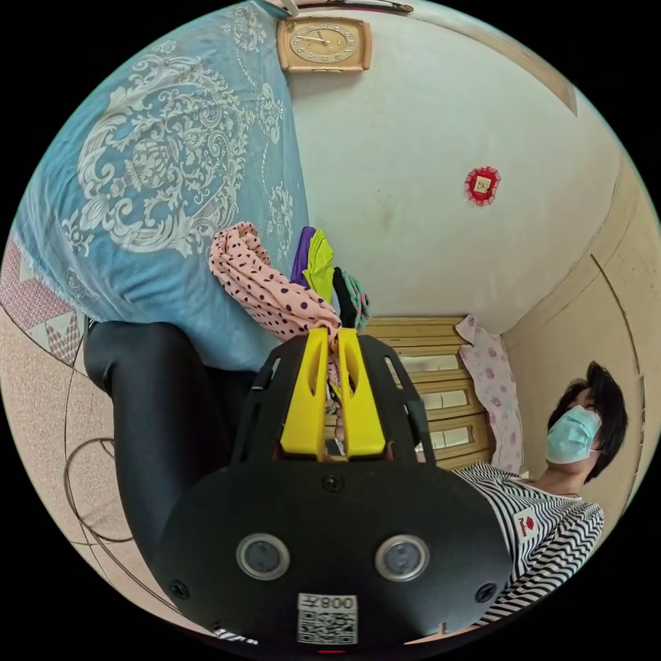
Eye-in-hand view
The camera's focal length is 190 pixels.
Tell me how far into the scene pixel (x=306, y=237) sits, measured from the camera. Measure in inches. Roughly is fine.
That's 40in.
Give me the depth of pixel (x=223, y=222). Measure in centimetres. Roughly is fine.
33cm or so.
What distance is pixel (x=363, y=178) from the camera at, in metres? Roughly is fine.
0.96m, roughly.
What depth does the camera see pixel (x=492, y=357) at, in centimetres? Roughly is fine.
Close to 196cm.
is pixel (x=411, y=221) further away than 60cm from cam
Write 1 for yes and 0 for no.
1
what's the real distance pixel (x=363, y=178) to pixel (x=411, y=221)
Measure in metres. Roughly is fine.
About 0.49m, straight-line.
